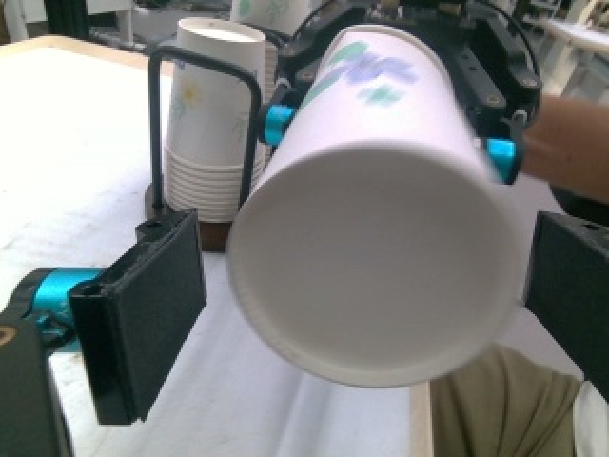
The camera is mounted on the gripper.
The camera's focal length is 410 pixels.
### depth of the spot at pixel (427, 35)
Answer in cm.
I'd estimate 18.3cm.

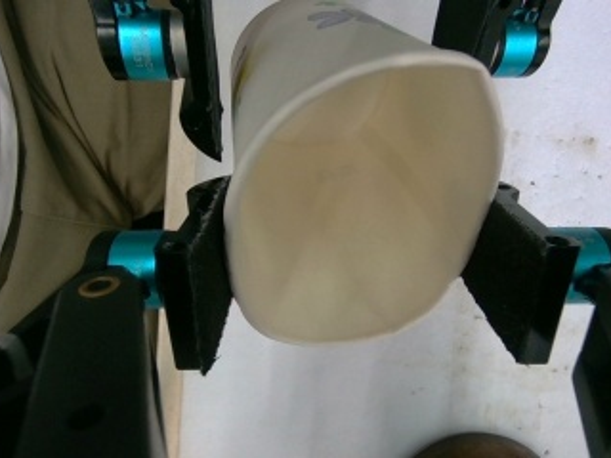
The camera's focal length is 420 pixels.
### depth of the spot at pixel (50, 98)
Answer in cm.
I'd estimate 29.6cm.

